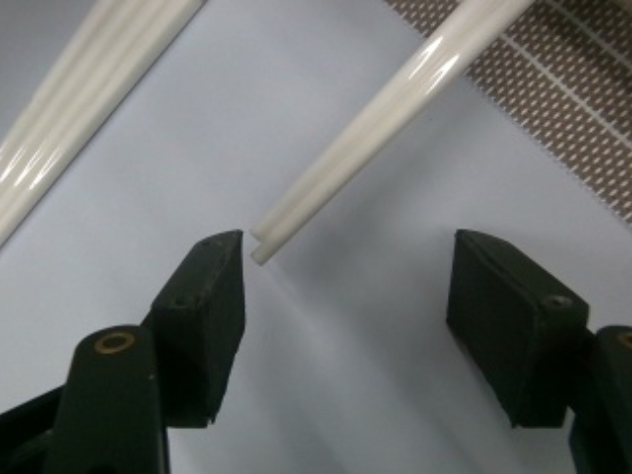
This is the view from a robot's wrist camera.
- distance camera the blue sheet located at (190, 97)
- approx. 5 inches
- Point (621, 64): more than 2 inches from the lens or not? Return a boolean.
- true
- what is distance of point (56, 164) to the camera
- approx. 6 inches
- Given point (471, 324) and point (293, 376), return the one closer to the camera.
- point (471, 324)
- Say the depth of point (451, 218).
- approx. 4 inches
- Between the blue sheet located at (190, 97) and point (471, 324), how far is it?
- approx. 4 inches
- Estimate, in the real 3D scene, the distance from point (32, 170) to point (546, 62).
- approx. 6 inches
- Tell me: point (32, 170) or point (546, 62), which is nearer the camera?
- point (546, 62)
